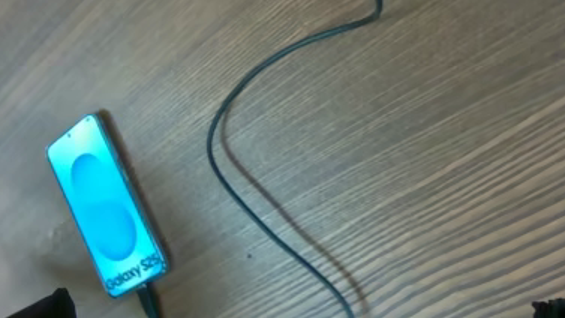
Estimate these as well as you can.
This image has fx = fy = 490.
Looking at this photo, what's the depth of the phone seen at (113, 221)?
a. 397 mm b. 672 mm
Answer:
a.
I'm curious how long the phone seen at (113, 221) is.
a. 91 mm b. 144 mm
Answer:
b.
